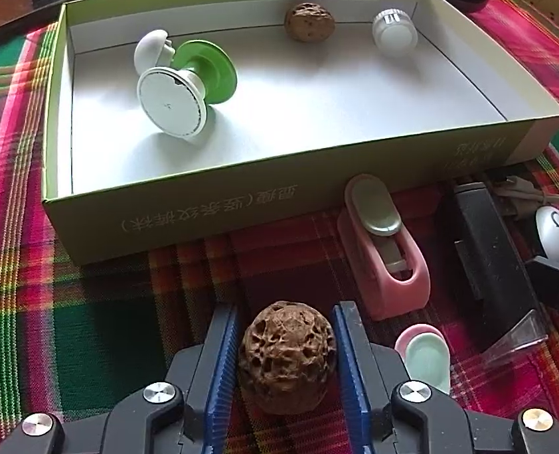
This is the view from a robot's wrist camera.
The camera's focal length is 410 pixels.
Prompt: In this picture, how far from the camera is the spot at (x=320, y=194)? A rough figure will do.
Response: about 0.14 m

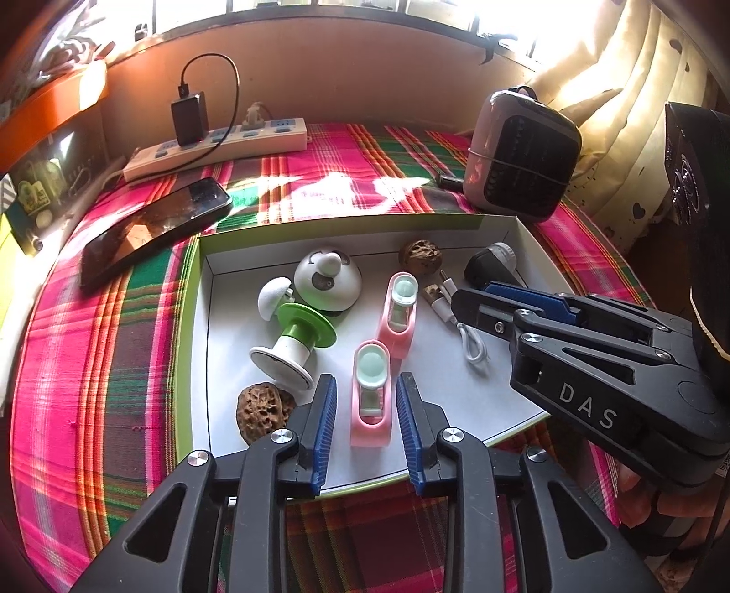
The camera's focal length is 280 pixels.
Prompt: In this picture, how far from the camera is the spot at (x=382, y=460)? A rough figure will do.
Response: about 0.12 m

